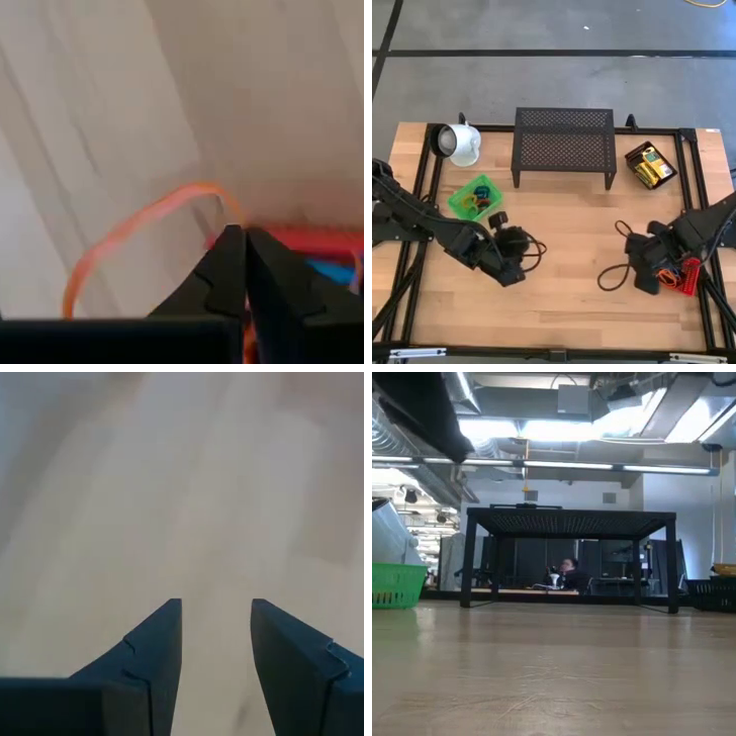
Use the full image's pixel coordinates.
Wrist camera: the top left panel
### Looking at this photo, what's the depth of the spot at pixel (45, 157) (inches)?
9.5

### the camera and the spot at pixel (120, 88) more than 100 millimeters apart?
yes

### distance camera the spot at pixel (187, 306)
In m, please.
0.061

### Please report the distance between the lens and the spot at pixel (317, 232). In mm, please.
210

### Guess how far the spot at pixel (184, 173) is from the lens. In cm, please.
22.4

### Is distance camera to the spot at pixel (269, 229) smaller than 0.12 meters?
no

